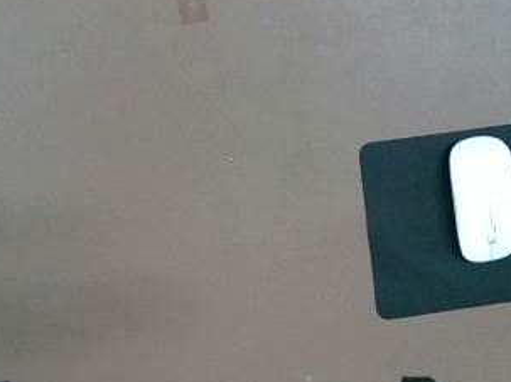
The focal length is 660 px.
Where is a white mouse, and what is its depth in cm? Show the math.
Position in the image: (484, 179)
Edges: (479, 136), (494, 260)
Size in the image = sqrt((494 - 479)**2 + (260 - 136)**2) = 125 px
Physical size ~ 11.3 cm
Depth = focal length * physical size / size in the image = 660 * 11.3 / 125 = 59.7 cm
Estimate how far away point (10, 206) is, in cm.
56.8
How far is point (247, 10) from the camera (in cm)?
56.2
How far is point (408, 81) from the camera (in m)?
0.576
